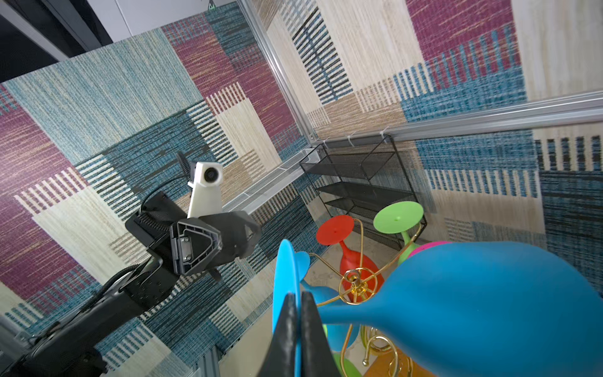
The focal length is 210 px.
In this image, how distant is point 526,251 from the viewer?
0.131 m

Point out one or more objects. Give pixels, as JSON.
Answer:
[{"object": "red wine glass", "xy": [334, 230]}]

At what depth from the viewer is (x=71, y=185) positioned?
58.1cm

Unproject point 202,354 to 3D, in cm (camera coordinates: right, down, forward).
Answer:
(-35.2, 57.9, 77.8)

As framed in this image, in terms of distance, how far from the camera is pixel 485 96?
38.6 centimetres

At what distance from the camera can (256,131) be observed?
31.85 inches

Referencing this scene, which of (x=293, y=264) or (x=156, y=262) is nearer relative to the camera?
(x=293, y=264)

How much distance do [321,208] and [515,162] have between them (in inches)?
25.87

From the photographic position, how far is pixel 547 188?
393 mm

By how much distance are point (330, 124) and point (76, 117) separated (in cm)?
74.6

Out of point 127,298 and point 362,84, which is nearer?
point 127,298

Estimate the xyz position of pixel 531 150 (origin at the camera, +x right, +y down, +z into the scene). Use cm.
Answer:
(42.2, -6.0, 38.3)

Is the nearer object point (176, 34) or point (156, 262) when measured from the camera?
point (156, 262)

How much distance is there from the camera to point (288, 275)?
0.342 feet

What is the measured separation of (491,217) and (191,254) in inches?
25.34

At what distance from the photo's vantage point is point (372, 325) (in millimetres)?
124

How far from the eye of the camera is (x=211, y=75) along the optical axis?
2.370 feet

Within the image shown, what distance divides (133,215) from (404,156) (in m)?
0.632
